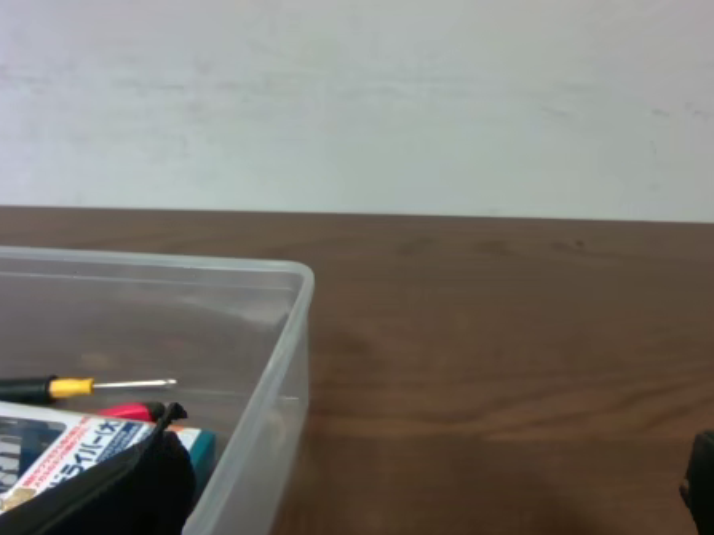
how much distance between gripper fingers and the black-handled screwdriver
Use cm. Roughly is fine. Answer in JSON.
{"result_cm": 33}

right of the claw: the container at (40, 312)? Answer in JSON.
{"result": false}

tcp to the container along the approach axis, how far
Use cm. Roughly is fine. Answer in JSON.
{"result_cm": 20}

